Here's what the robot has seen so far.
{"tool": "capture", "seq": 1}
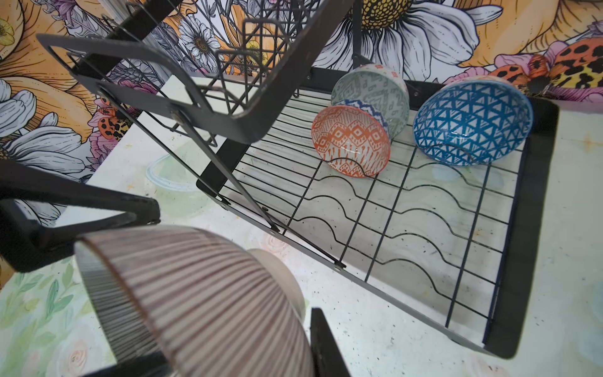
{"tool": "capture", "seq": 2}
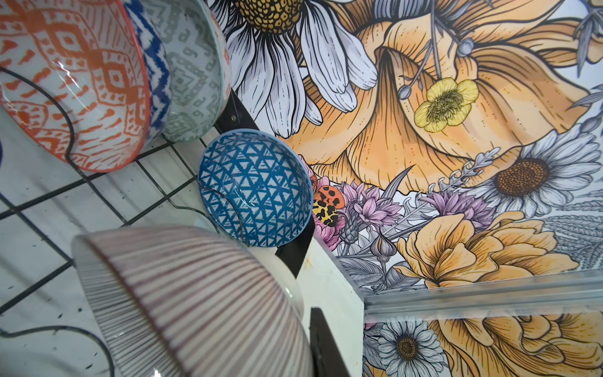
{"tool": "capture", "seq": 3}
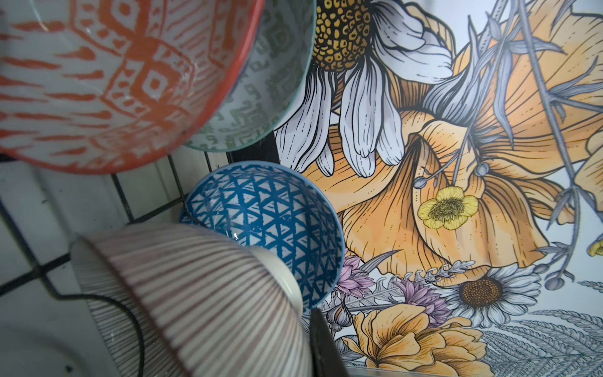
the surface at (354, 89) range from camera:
0.237m.
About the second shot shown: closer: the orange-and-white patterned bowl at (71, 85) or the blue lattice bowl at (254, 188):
The orange-and-white patterned bowl.
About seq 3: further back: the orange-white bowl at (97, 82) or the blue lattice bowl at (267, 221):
The blue lattice bowl.
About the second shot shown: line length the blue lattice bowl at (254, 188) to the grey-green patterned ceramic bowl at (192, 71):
0.127m.
